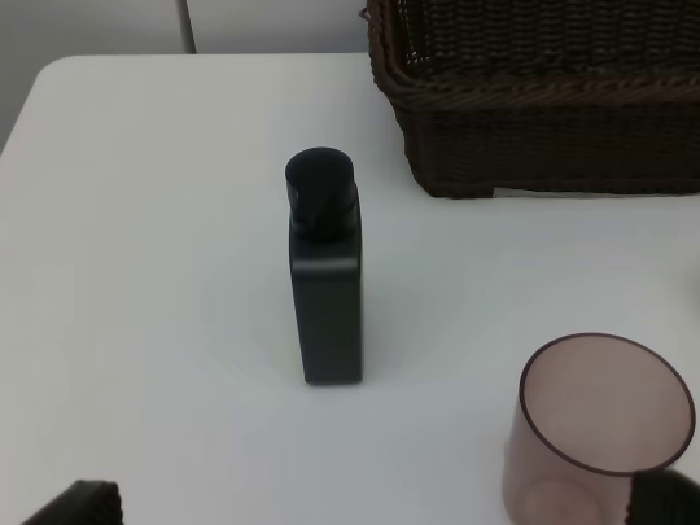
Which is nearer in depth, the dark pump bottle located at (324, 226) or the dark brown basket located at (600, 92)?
the dark pump bottle

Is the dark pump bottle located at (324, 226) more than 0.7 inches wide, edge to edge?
yep

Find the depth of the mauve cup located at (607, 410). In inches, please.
approximately 13.8 inches

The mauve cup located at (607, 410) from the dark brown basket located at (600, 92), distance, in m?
approximately 0.191 meters

